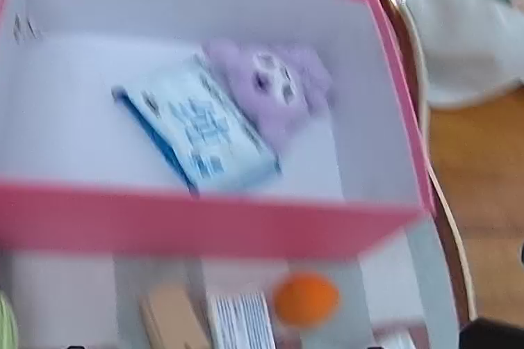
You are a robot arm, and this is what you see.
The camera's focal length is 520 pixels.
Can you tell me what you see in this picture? I see a pink box with a white interior holding a purple plush toy and a light blue and white packet, with a round orange object and a few other small items in front of it.
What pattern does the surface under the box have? Wide grey and white stripes
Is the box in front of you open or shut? The box is open, so its inside can be seen.
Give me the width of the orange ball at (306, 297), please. about 2.0 inches
